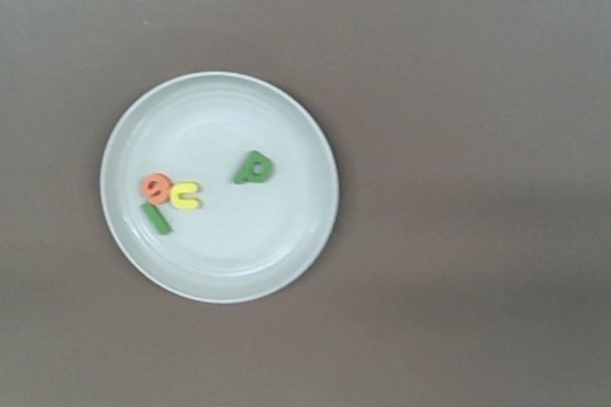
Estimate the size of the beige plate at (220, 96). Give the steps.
Actual span ~ 20.1 cm
Edge pixels: (99, 187), (338, 187)
Apparent span = 338 - 99 = 239 px
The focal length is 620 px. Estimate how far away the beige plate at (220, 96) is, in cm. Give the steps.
Distance = focal length * actual span / apparent span = 620 * 20.1 / 239 = 52.1 cm
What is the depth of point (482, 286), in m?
0.560
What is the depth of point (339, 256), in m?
0.556
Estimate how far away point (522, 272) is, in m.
0.556
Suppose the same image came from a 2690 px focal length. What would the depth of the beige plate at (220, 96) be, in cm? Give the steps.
Distance = focal length * actual span / apparent span = 2690 * 20.1 / 239 = 226.2 cm
